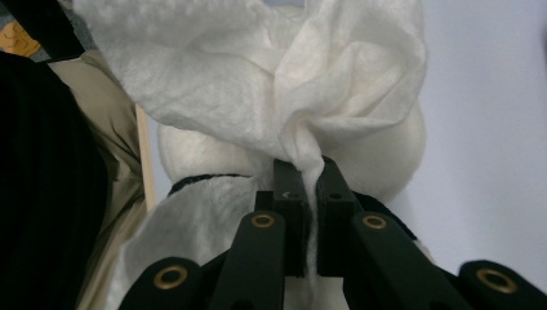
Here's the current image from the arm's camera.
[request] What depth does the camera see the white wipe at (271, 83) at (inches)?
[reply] The depth is 4.5 inches.
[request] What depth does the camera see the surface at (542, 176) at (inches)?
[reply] The depth is 8.8 inches.
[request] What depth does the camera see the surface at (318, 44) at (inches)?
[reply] The depth is 4.3 inches.
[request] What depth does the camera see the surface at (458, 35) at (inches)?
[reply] The depth is 10.0 inches.
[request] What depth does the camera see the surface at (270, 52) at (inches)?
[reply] The depth is 4.8 inches.
